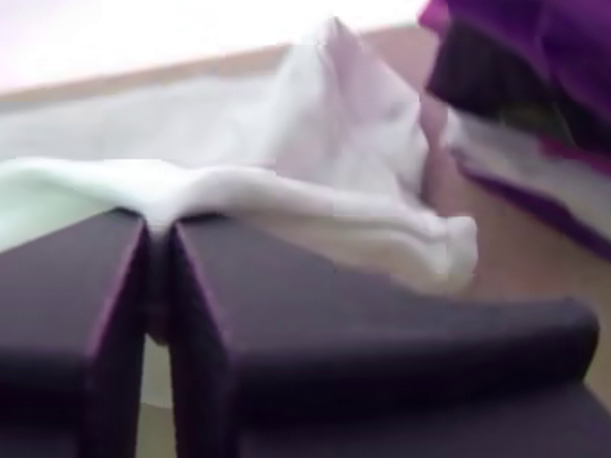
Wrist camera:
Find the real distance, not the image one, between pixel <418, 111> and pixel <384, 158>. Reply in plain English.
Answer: That's roughly 4.7 centimeters.
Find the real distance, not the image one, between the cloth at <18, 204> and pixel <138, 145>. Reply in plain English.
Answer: That's roughly 41.3 centimeters.
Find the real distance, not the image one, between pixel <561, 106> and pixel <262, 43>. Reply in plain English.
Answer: That's roughly 32.4 centimeters.
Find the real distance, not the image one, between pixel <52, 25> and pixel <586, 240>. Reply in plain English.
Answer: That's roughly 57.1 centimeters.
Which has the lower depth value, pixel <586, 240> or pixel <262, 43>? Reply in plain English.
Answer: That would be pixel <586, 240>.
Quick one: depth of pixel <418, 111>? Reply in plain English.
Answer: Maybe 42.1 centimeters.
